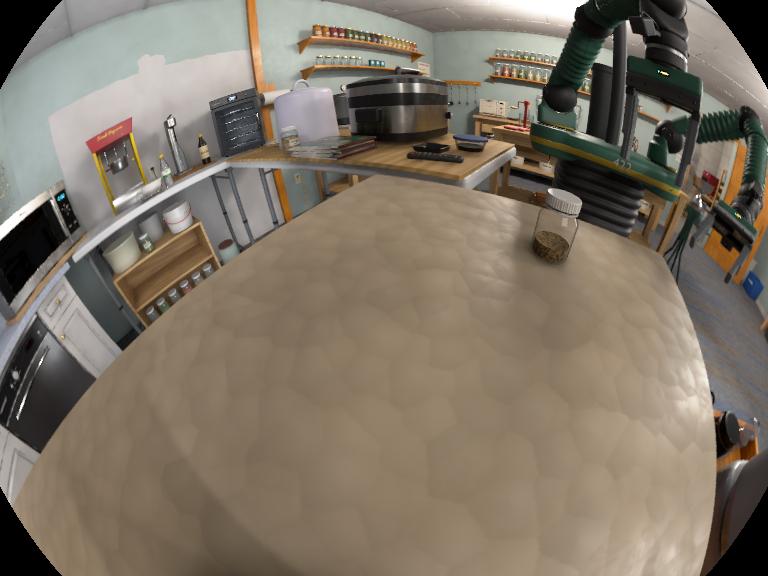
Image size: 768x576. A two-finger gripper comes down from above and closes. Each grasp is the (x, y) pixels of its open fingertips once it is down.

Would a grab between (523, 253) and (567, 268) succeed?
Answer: No

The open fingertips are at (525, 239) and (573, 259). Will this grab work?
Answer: Yes

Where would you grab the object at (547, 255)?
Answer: [[526, 241], [571, 260]]

